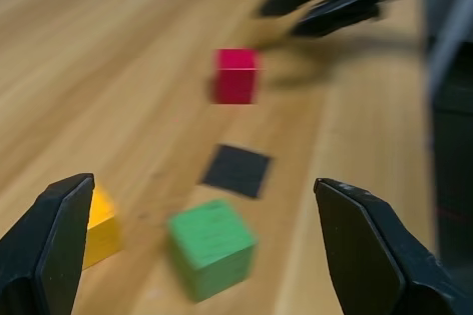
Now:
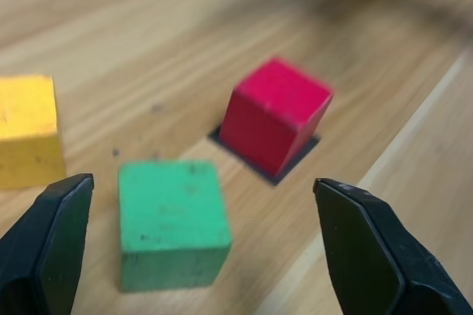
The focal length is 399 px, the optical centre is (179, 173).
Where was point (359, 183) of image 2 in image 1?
[309, 179]
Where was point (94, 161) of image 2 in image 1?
[135, 227]
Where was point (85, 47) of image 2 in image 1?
[83, 149]
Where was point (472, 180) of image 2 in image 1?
[376, 152]
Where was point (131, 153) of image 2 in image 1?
[155, 213]
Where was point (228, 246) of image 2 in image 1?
[254, 244]
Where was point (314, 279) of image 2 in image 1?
[307, 249]
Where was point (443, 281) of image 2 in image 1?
on the gripper
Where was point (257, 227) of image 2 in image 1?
[258, 231]
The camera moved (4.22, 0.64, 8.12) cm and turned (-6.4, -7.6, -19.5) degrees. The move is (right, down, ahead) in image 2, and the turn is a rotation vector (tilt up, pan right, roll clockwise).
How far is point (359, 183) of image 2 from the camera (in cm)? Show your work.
Match in image 1: (309, 179)
Lens distortion: small
Corrected for the turn = (309, 179) rotated by (6.4, 7.6, 19.5) degrees = (367, 189)
Disparity in x = 367 - 359 = 8 px, too small to triangulate
Depth ≈ 21.5 cm
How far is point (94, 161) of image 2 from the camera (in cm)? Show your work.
Match in image 1: (135, 227)
Lens distortion: small
Corrected for the turn = (135, 227) rotated by (6.4, 7.6, 19.5) degrees = (179, 174)
Disparity in x = 179 - 94 = 85 px
Pixels from centre = 179 - 179 = 0 px
Depth = (focal length × move right - pixels from centre × move ahead) / disparity = (399 × 4.22 - 0 × 8.12) / 85 = (1683.78 - 0) / 85 = 1683.78 / 85 = 19.8 cm
